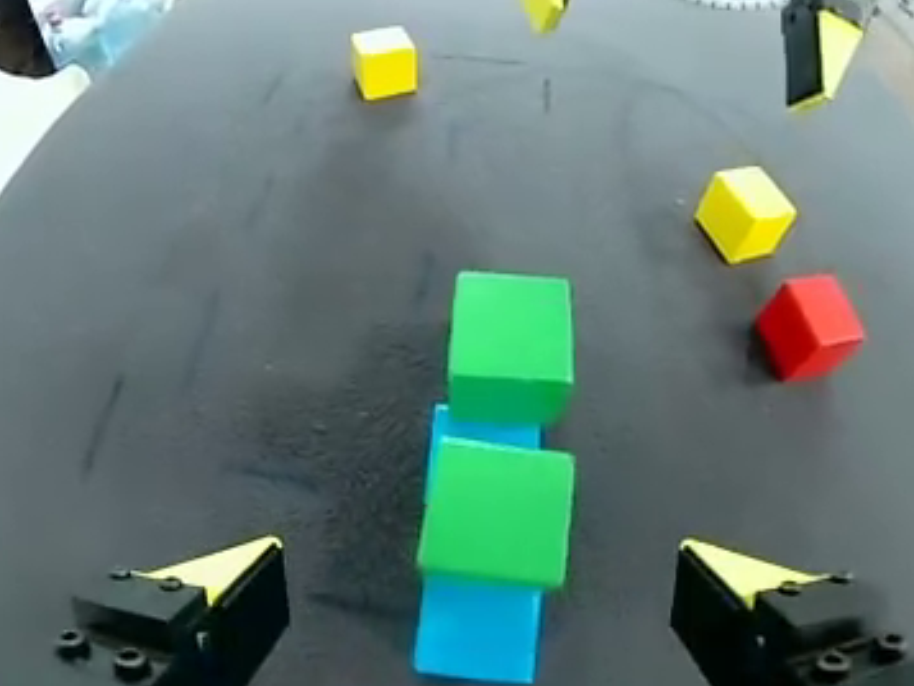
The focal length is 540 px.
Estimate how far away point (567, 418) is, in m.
0.188
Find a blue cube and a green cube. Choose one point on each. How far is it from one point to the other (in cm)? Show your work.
Blue cube: at (480, 628), depth ≈ 12.3 cm
Green cube: at (500, 500), depth ≈ 11.4 cm
Gap in the image plane ≈ 3.8 cm
Depth gap = 12.3 − 11.4 = 0.9 cm
Straight-line distance = √(gap in the image plane² + depth gap²) = √(3.8² + 0.9²) = 3.9 cm
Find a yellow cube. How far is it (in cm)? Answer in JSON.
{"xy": [746, 213], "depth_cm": 20.6}
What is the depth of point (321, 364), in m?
0.194
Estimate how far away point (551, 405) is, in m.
0.138
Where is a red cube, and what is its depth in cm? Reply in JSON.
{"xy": [807, 326], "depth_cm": 17.7}
